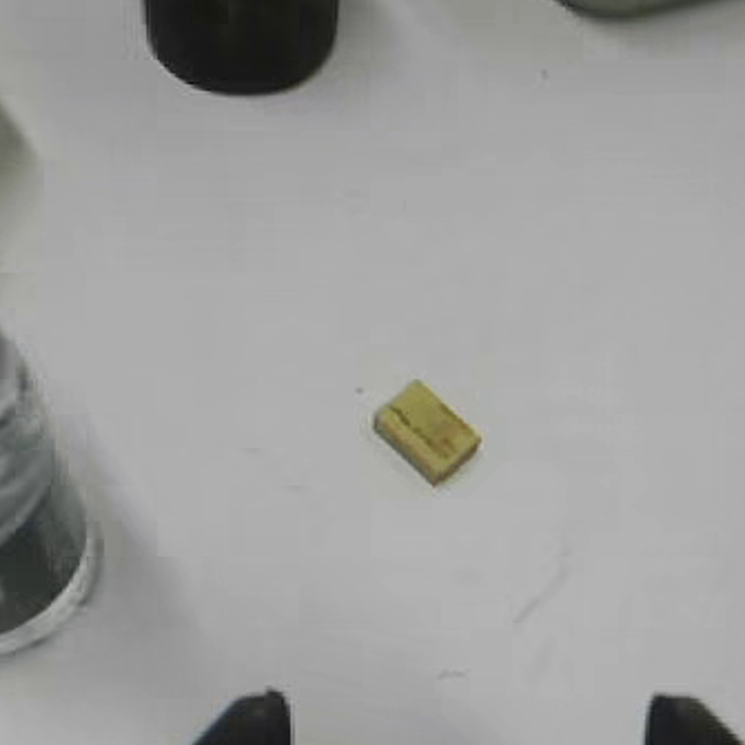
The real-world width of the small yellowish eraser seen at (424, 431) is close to 2.2 cm.
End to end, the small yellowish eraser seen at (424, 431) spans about 3.2 cm.
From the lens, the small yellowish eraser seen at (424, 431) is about 36.1 cm away.
